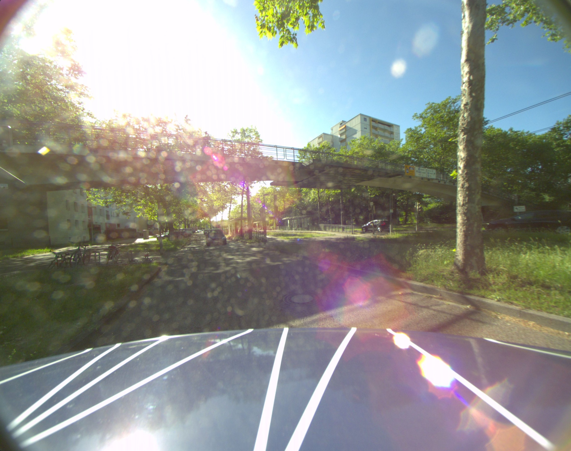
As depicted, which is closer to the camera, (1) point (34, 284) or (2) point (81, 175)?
(1) point (34, 284)

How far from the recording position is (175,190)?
21580mm

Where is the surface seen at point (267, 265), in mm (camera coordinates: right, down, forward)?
(-823, 1589, 8575)

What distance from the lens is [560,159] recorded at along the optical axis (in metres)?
29.1

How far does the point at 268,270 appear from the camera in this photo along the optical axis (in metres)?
7.56

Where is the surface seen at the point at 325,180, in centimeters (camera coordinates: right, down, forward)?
(311, -383, 1621)

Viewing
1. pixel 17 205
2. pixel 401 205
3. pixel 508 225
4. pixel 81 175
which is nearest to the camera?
pixel 81 175

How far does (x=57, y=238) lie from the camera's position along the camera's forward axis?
25.2 m

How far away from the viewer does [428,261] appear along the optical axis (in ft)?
19.4

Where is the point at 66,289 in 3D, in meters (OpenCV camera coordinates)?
(-6.51, 1.81, 5.92)

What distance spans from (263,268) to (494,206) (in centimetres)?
4632

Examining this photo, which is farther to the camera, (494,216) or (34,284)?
(494,216)

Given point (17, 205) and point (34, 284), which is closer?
point (34, 284)

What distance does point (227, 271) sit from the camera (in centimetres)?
774

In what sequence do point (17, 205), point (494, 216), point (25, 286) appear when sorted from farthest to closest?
point (494, 216) → point (17, 205) → point (25, 286)

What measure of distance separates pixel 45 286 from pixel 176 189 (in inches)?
656

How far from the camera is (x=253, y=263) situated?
29.8ft

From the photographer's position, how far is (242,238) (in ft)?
79.2

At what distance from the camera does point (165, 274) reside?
7.96m

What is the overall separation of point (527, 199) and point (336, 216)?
36072 mm

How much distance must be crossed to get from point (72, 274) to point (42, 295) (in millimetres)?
2999

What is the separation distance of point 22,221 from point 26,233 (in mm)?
1404

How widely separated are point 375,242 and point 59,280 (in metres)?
14.7
